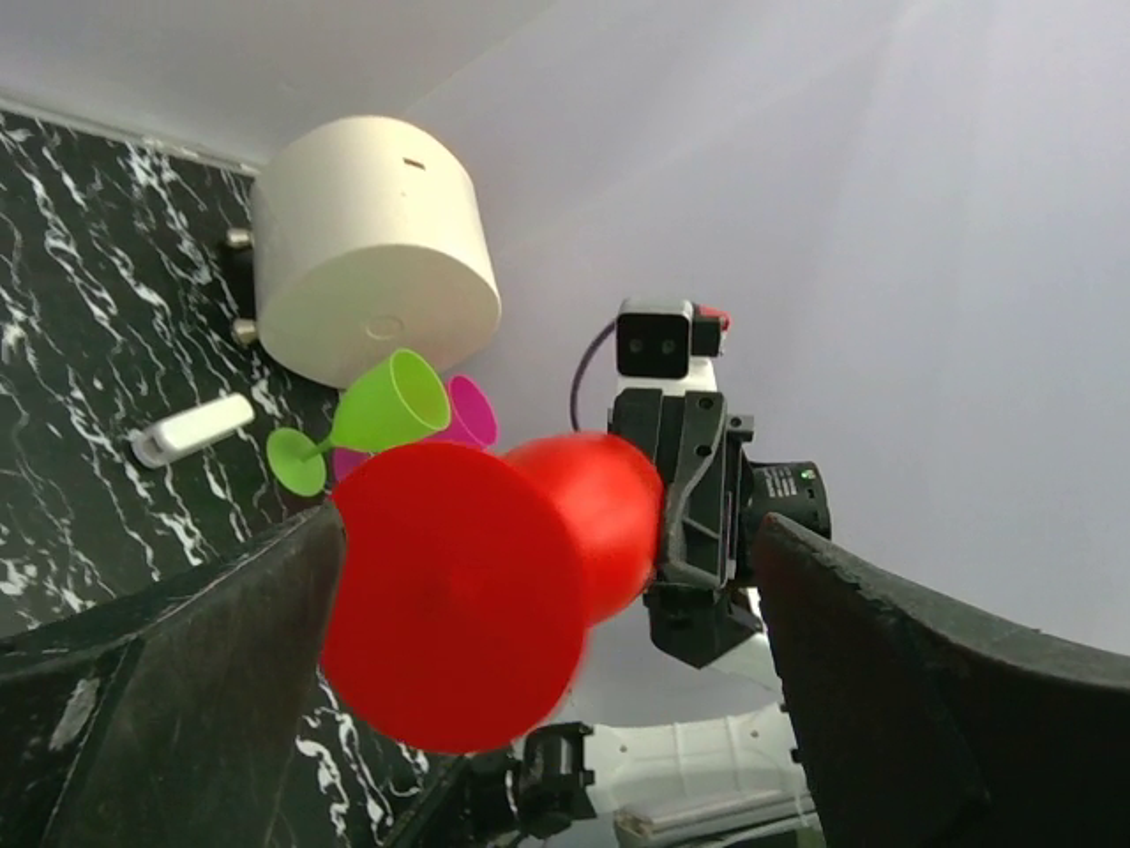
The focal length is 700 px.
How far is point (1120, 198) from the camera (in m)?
0.649
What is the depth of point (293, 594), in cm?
12.0
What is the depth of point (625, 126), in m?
0.830
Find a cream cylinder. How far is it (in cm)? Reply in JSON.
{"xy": [371, 242], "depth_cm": 60.3}
